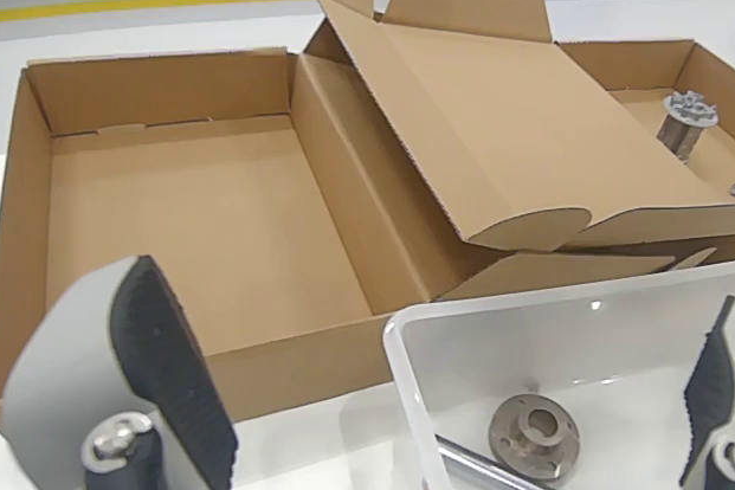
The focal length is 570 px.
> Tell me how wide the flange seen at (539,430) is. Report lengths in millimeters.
57 millimeters.
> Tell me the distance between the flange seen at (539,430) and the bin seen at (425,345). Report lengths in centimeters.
10.1 centimeters.
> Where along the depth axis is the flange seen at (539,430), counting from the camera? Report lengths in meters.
0.347 meters.
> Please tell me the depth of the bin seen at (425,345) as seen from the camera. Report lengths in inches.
12.0 inches.
